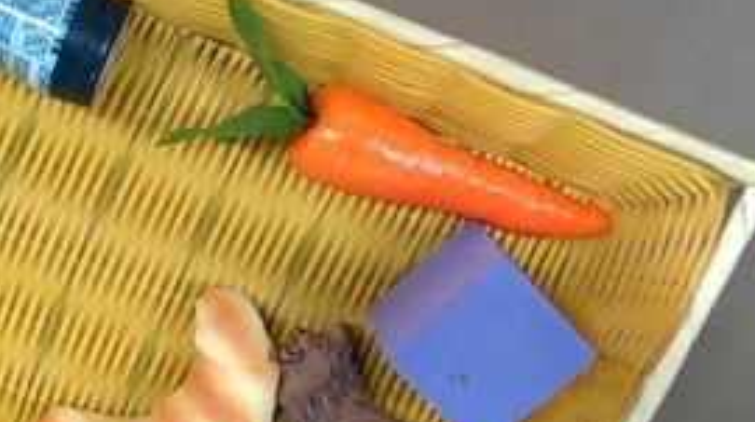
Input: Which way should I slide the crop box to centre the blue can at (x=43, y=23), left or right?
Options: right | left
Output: left
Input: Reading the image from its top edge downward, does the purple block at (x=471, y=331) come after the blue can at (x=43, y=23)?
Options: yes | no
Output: yes
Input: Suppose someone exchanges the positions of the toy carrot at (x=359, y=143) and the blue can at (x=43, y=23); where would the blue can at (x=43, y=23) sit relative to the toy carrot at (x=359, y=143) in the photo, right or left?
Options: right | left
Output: right
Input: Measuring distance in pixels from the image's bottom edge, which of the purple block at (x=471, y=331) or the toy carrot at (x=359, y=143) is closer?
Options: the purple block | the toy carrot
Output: the purple block
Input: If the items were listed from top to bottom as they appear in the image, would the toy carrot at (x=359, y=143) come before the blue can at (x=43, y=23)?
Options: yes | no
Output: no
